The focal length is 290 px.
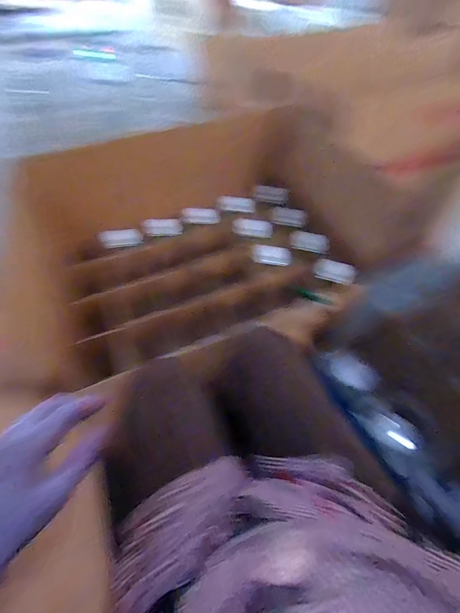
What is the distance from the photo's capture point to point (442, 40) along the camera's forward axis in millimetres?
1127

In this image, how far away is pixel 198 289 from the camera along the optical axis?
2.514ft

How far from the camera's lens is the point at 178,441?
0.532m

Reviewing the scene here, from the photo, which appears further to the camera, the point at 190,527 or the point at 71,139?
the point at 71,139

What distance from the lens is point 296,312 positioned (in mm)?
625

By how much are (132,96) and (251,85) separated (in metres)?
1.032

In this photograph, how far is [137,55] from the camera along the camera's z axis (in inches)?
76.55

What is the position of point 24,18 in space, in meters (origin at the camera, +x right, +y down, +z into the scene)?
(-1.292, -1.810, 1.794)

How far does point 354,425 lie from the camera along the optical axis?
596 millimetres

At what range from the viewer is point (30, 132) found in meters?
1.996

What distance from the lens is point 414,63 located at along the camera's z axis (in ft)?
4.100

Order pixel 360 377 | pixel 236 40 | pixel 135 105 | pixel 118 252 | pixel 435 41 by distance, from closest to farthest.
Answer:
1. pixel 360 377
2. pixel 118 252
3. pixel 435 41
4. pixel 236 40
5. pixel 135 105

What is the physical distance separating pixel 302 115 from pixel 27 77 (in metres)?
1.845

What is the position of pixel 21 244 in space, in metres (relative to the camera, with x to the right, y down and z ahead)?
(-0.459, -0.137, 0.627)

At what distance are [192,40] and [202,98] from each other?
0.317 m

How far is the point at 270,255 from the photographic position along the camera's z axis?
702 millimetres

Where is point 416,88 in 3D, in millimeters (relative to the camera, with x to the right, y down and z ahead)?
(782, -918, 1199)

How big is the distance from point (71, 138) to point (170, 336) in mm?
2235

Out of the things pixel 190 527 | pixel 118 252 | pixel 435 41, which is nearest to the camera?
pixel 190 527

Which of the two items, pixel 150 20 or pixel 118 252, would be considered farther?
pixel 150 20

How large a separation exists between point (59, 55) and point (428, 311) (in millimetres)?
2634

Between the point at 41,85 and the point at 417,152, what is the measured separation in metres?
2.340

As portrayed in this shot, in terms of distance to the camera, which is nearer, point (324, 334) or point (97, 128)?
point (324, 334)
